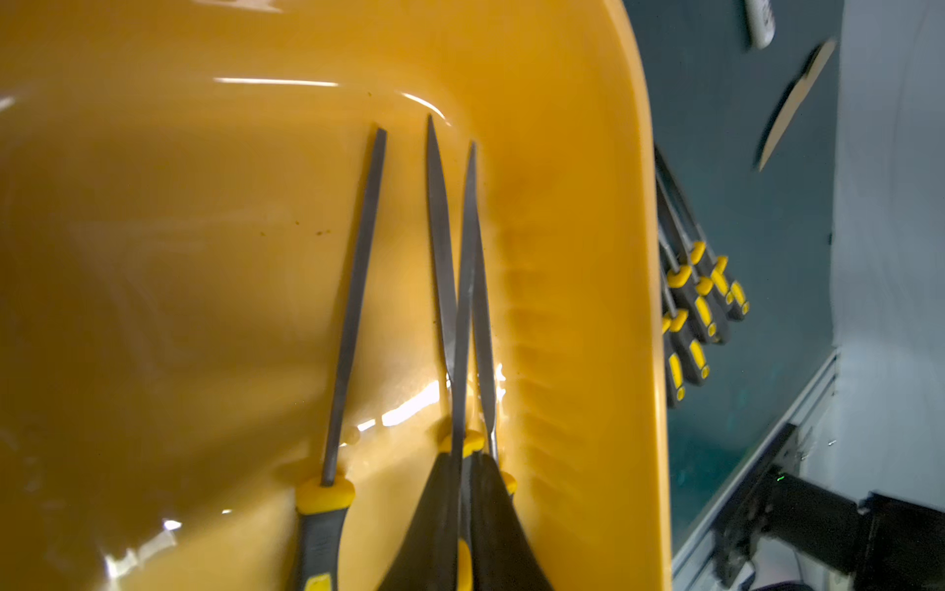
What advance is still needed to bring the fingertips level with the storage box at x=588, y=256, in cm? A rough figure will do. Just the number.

3

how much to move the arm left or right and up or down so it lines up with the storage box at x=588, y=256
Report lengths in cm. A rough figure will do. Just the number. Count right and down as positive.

(4, -5)

